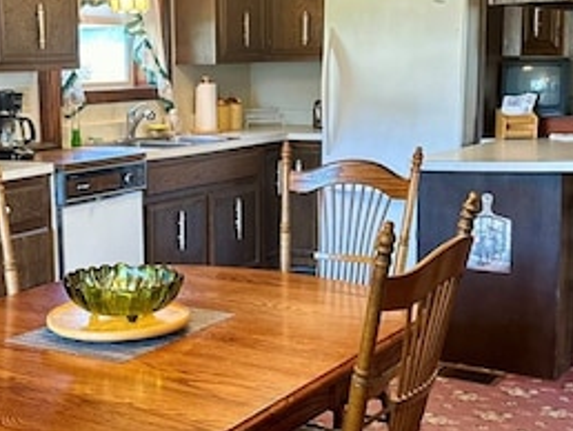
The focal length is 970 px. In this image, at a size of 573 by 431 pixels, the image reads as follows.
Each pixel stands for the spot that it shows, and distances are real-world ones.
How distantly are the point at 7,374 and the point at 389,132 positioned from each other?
3.60 meters

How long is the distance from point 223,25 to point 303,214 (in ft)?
4.02

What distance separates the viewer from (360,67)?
515 cm

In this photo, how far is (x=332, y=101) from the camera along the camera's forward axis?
17.3ft

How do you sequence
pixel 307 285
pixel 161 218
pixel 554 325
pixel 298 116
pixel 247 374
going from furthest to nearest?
pixel 298 116, pixel 161 218, pixel 554 325, pixel 307 285, pixel 247 374

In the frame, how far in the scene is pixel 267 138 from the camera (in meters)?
5.70

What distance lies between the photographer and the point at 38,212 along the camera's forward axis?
410cm

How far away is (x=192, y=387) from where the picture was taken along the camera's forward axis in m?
1.71

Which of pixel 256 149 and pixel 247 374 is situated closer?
pixel 247 374

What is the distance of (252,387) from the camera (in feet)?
5.60

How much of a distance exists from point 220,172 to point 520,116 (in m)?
1.63

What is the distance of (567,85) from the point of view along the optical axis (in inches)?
224

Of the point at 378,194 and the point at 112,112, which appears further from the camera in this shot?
the point at 112,112

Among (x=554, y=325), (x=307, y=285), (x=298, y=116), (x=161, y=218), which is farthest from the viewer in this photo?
(x=298, y=116)

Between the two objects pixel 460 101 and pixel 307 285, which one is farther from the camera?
pixel 460 101

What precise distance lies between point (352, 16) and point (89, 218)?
179 centimetres

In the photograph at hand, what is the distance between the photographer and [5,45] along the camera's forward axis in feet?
14.1

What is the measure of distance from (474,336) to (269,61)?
2.75m

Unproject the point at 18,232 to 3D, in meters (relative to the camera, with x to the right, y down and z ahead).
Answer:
(-1.12, 0.07, 3.99)

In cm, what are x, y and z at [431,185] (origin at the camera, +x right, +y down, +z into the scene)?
(60, -13, 415)

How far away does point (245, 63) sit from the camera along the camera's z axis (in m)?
6.25

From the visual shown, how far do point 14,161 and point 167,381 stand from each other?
283cm

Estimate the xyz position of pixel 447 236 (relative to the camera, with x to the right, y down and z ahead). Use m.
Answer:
(0.66, 0.09, 4.09)
